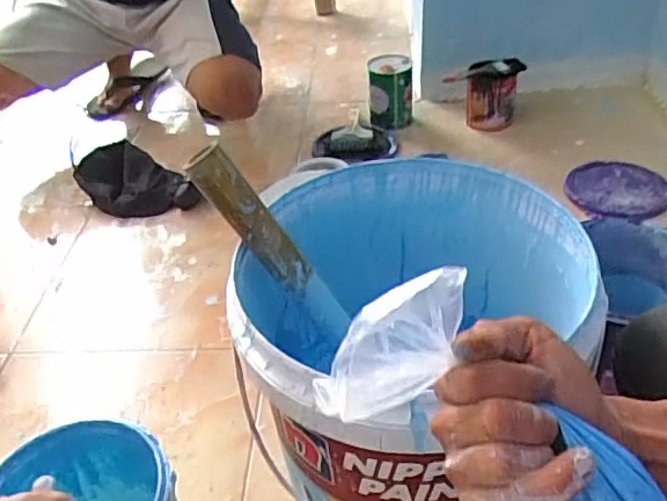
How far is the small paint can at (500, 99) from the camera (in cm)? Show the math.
Opposite edges: (495, 60), (495, 131)
Actual size ≈ 15.4 cm
Size in pixels = 131 - 60 = 71 px
Focal length ≈ 640 px
Depth = focal length · actual size / size in pixels = 640 · 15.4 / 71 = 138.8 cm
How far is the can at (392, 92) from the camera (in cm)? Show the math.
Opposite edges: (389, 54), (390, 130)
Actual size ≈ 16.9 cm
Size in pixels = √((390 - 389)² + (130 - 54)²) = 76 px
Depth = focal length · actual size / size in pixels = 640 · 16.9 / 76 = 142.3 cm
